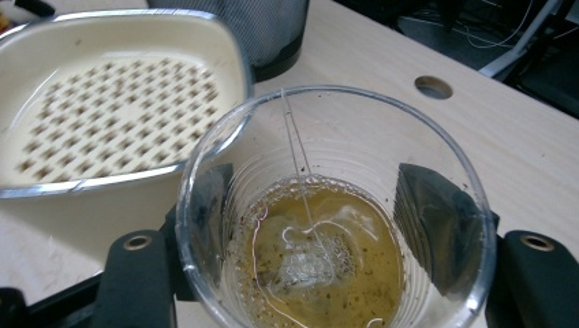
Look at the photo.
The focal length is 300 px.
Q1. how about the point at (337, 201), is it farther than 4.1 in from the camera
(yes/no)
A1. yes

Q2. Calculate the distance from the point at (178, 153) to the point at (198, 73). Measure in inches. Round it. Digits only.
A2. 3

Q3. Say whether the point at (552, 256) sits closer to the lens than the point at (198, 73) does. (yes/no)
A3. yes

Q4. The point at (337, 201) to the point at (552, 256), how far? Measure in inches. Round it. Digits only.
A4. 3

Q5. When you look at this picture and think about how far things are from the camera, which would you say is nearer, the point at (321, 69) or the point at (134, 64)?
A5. point at (134, 64)

